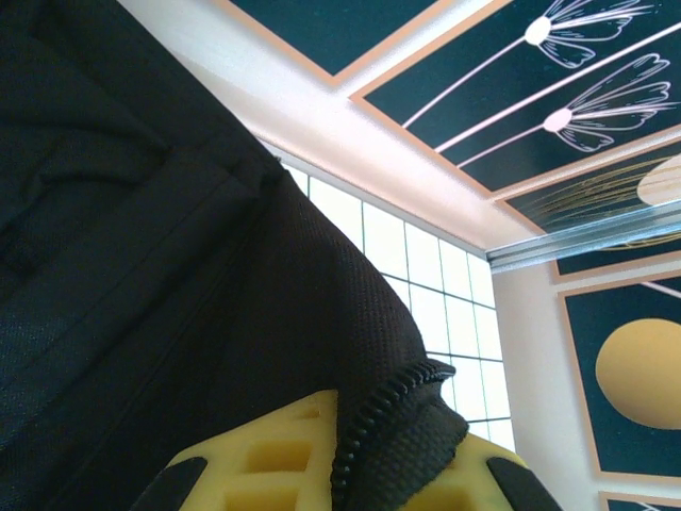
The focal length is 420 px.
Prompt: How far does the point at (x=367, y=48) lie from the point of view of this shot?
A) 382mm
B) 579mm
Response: A

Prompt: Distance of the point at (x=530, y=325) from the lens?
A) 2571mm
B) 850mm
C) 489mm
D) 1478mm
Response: B

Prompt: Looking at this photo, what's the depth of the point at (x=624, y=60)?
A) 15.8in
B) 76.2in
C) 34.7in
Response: A

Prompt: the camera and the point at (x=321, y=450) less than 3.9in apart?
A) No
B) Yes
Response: B

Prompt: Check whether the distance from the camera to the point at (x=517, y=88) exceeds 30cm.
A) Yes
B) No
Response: A

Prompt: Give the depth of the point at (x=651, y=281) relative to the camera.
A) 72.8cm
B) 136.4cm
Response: A

